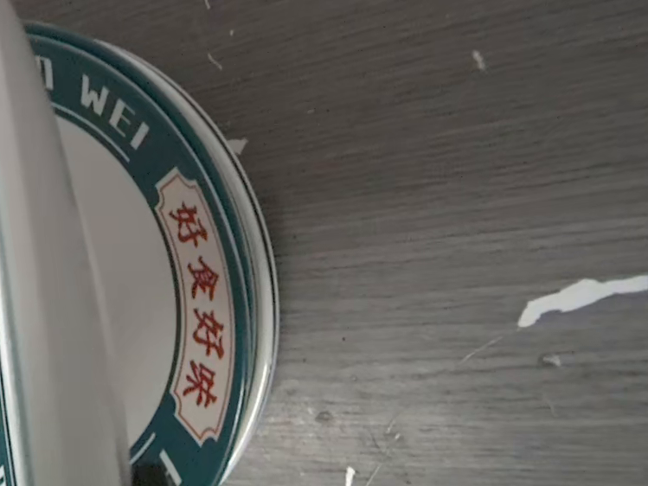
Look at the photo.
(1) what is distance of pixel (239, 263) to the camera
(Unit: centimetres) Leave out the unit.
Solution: 16.9
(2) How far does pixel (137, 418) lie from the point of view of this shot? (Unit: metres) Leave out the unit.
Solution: 0.173
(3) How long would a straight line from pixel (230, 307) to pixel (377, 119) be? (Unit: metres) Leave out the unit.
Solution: 0.078
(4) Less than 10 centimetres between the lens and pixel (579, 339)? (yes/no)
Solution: no
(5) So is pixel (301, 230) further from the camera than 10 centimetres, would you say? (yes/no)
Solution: yes
